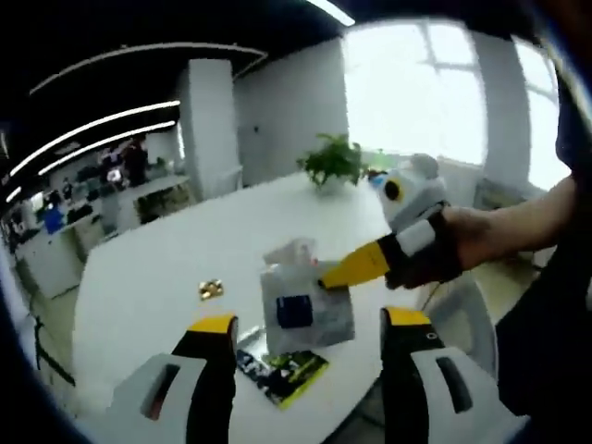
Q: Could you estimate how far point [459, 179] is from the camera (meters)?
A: About 1.64 m
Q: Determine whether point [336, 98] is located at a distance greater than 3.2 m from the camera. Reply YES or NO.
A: NO
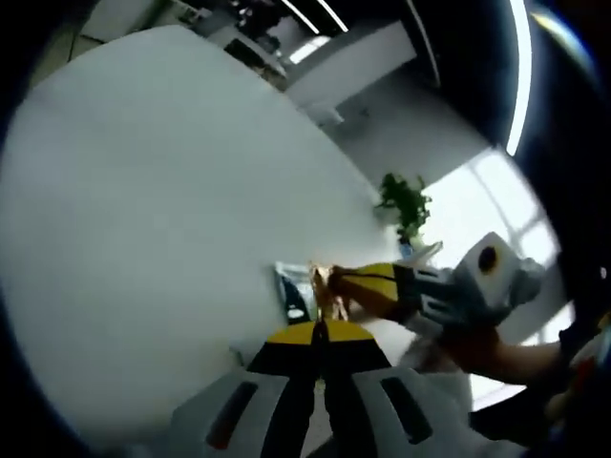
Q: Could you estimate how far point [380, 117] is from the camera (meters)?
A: About 2.86 m
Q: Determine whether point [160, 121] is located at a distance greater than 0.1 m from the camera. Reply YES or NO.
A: YES
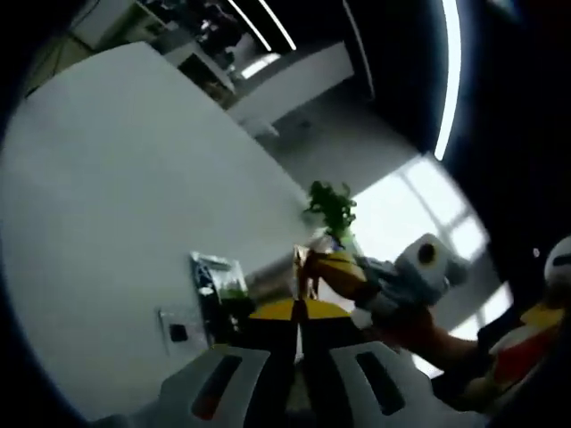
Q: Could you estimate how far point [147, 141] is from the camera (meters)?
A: About 0.29 m
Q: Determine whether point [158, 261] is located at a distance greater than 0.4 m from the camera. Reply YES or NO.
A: NO
